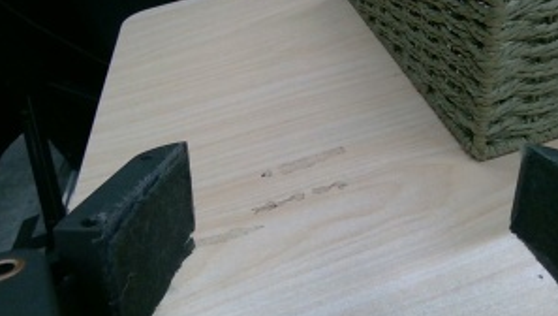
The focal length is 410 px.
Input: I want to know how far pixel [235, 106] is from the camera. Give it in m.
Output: 0.301 m
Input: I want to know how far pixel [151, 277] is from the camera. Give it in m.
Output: 0.084 m
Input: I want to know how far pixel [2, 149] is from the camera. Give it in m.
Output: 1.096 m
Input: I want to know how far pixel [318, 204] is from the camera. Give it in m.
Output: 0.219 m
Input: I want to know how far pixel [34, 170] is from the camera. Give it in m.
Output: 1.027 m
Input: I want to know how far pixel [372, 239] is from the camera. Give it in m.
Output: 0.194 m
